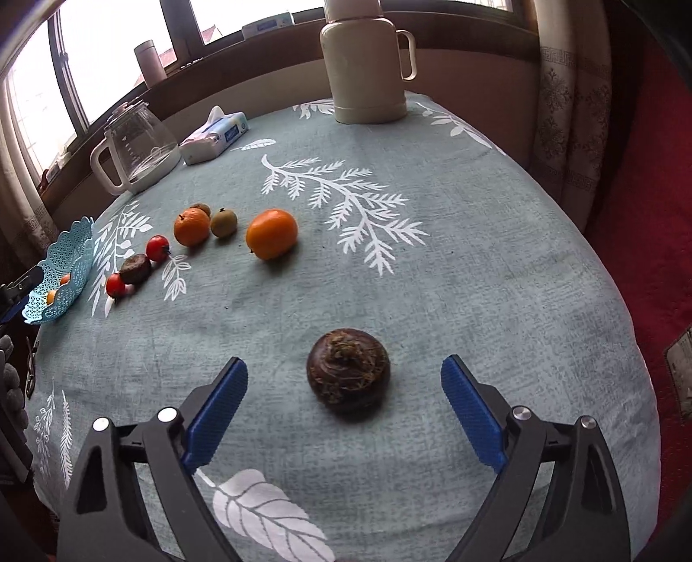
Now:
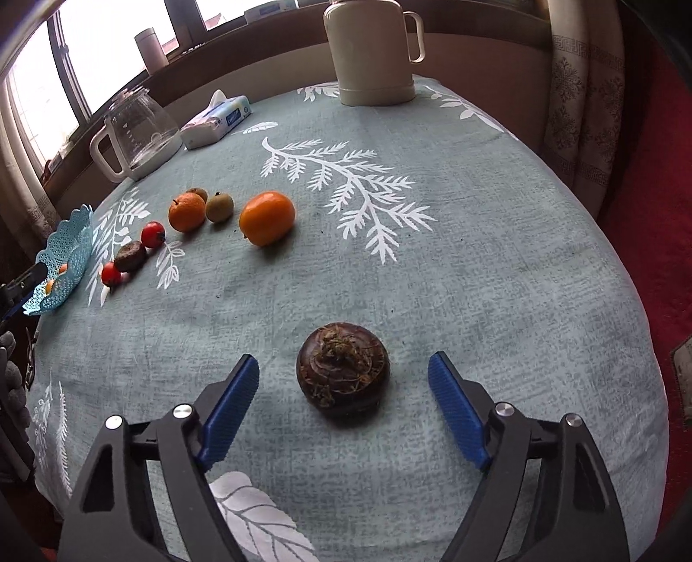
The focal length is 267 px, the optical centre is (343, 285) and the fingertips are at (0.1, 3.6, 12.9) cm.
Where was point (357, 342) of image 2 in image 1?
[361, 344]
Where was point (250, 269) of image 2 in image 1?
[256, 281]
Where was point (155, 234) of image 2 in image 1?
[160, 247]
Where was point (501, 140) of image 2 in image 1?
[490, 156]
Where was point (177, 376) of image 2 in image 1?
[189, 383]
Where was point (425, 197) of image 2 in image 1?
[418, 213]
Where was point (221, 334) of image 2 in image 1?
[231, 342]
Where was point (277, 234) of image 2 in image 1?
[282, 249]
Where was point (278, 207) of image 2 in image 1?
[282, 224]
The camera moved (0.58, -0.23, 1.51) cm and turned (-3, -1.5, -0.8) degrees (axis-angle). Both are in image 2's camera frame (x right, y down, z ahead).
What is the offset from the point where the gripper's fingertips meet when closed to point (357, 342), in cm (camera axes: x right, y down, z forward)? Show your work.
In image 1: (361, 344)
Lens distortion: small
Corrected for the turn = (361, 344) rotated by (3, 1.5, 0.8) degrees = (367, 330)
Shift in y = 330 - 342 = -12 px
Pixels from centre = 330 - 285 = 45 px
Depth = (focal length * move down - pixels from centre * move ahead) / shift = (267 * (-0.23) - 45 * 1.51) / (-12) = (-61.41 - 67.95) / (-12) = -129.36 / (-12) = 10.8 cm
Right of the camera = (x - centre x) * depth / focal length = (357 - 343) * 10.8 / 267 = 0.6 cm
Down from the camera = (y - centre y) * depth / focal length = (342 - 285) * 10.8 / 267 = 2.3 cm
Offset = (right, down, depth) - fingertips = (0.6, 2.3, 10.8) - (0.1, 3.6, 12.9) = (0.5, -1.3, -2.1) cm
Between the fingers? no
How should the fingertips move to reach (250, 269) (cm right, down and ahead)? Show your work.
In image 1: (256, 281)
Lens distortion: too large to triangulate
Estimated depth: about 18.1 cm
Right of the camera: about -6.6 cm
Down from the camera: about -1.2 cm
Offset = (right, down, depth) - fingertips = (-6.6, -1.2, 18.1) - (0.1, 3.6, 12.9) = (-6.7, -4.8, 5.2) cm
Between the fingers? no
